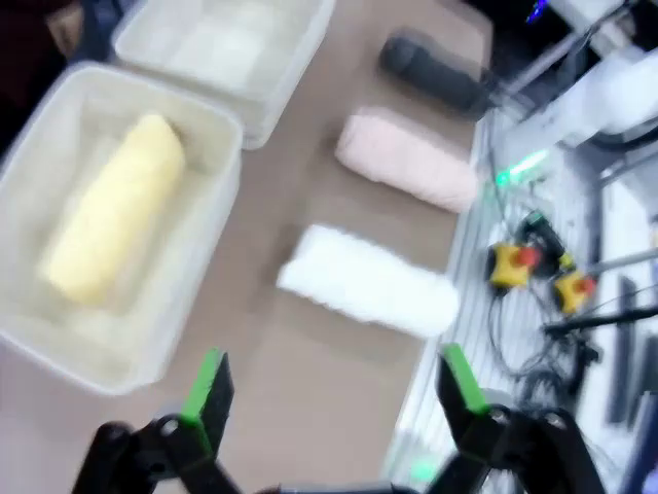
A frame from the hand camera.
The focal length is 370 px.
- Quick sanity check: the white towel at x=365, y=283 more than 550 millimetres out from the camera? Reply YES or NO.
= NO.
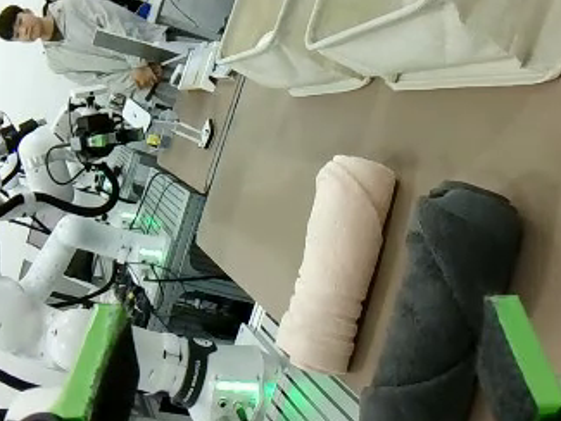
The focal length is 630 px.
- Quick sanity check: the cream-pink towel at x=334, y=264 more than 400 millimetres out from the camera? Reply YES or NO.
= YES.
